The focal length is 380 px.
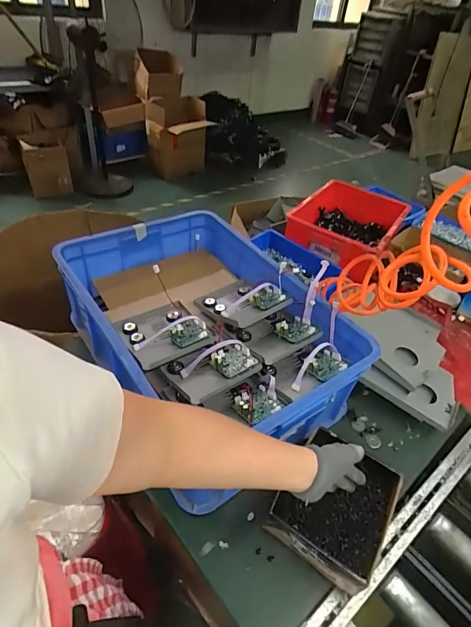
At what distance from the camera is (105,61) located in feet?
7.230

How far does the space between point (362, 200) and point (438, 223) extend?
0.304 meters

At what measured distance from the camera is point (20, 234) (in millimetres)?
1350

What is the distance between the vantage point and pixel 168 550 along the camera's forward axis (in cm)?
115.0

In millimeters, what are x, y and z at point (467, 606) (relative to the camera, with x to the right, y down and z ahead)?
(647, 819, 1053)

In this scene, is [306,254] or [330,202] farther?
[330,202]

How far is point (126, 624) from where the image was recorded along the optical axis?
41.3cm

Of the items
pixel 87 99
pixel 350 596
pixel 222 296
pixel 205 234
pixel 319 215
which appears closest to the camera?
pixel 350 596

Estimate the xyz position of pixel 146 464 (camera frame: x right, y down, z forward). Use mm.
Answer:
(-76, 130, 325)

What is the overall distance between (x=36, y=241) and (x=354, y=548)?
1338 millimetres

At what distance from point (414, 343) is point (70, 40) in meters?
2.213

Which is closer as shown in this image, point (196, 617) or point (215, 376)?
point (215, 376)

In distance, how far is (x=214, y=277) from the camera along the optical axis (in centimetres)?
93.3

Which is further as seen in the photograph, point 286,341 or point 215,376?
point 286,341

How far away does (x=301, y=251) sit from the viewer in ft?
3.820

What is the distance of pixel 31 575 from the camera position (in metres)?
0.181

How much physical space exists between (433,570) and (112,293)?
4.028 ft

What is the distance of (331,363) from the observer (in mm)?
710

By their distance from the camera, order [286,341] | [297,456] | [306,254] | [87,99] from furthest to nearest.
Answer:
[87,99] → [306,254] → [286,341] → [297,456]

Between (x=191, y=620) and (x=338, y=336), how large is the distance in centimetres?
90.5

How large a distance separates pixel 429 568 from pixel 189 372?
104.4cm

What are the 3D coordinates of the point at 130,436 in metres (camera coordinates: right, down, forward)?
(-0.088, 0.103, 0.314)

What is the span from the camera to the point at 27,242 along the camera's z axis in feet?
4.453
